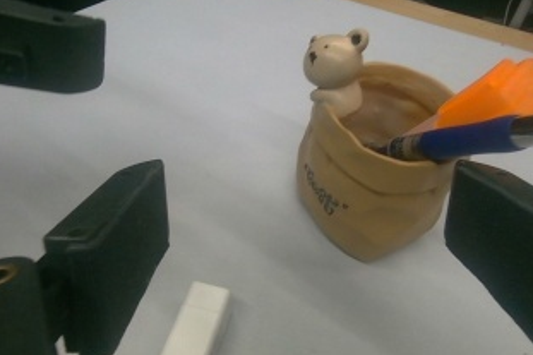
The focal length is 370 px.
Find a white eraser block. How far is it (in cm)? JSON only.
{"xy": [191, 345], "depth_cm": 15.1}
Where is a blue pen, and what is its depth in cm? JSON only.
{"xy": [509, 134], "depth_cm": 11.2}
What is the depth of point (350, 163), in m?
0.163
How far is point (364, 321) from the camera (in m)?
0.179
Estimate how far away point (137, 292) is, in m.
0.077
